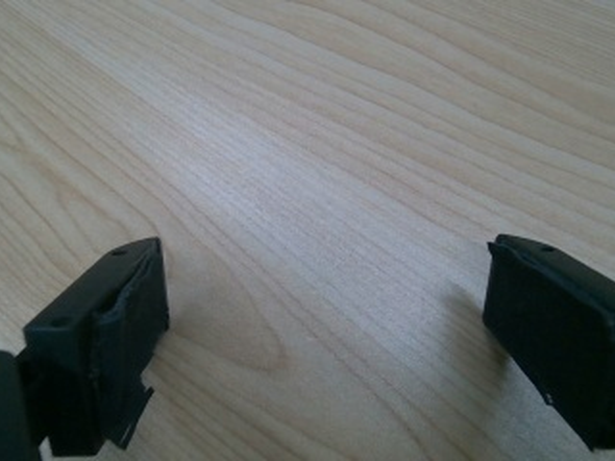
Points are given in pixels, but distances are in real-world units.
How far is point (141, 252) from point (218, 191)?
44 mm

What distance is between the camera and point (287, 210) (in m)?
0.118

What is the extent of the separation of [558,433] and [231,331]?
0.253 ft

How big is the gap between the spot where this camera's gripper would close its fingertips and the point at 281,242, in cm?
1.2

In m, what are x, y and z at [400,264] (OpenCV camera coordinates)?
(0.025, 0.009, 0.112)

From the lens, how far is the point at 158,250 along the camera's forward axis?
85mm

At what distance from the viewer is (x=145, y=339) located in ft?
0.247

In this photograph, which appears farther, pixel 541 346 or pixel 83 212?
pixel 83 212

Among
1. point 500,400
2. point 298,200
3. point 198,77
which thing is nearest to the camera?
point 500,400

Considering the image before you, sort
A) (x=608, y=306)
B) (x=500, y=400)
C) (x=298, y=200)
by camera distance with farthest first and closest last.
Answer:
(x=298, y=200), (x=500, y=400), (x=608, y=306)

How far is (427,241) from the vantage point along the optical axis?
11.5cm

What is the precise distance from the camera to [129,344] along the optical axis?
0.068 meters

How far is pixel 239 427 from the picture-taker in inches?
3.62

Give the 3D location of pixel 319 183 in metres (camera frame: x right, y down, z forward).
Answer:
(0.004, -0.014, 0.123)

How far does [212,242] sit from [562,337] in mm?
81

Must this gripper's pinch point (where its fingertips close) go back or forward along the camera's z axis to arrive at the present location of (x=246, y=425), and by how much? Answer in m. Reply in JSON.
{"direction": "back", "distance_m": 0.021}

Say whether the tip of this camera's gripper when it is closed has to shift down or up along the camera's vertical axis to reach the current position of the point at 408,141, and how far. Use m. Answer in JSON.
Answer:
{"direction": "up", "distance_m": 0.034}

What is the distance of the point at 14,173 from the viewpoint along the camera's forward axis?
0.397 ft

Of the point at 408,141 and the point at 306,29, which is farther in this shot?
the point at 306,29

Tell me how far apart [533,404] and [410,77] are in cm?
10.6

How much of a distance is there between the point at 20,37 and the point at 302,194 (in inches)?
4.98

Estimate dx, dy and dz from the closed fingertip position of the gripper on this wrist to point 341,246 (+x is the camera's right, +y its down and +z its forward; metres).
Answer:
(0.005, -0.002, 0.001)

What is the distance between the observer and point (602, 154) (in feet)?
0.432

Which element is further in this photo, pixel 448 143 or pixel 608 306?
pixel 448 143

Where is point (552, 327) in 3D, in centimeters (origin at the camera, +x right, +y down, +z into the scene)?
(4.1, 1.6, 7.2)

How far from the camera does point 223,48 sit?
150 mm
